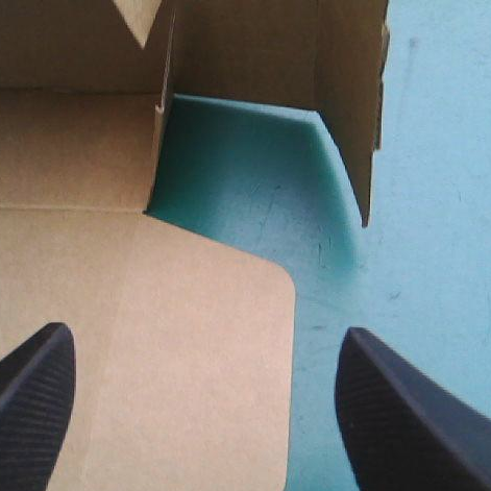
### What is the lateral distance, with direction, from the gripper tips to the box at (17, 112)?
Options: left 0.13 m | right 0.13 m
left 0.13 m

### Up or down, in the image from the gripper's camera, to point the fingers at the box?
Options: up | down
up

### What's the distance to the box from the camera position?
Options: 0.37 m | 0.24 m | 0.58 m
0.37 m

